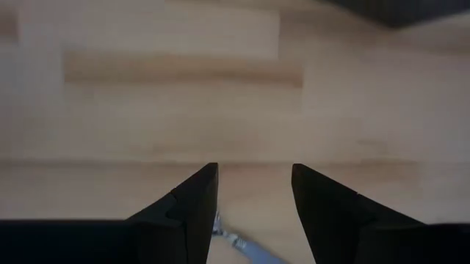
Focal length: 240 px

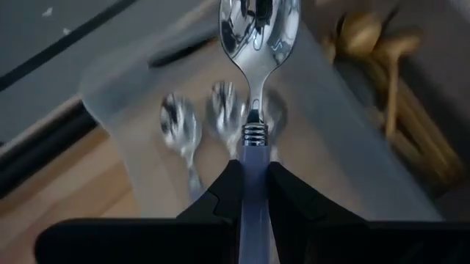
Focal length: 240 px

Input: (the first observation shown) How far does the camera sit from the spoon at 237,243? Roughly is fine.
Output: That's 23 centimetres.
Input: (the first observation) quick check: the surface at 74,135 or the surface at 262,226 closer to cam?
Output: the surface at 74,135
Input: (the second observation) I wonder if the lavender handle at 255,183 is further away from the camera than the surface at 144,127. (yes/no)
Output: no
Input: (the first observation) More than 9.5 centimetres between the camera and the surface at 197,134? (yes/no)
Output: yes
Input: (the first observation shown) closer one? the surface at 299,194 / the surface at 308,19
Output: I'd say the surface at 299,194.
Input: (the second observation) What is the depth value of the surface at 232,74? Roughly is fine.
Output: 22 centimetres, roughly.
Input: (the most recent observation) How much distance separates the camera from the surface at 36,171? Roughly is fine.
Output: 20 centimetres, roughly.
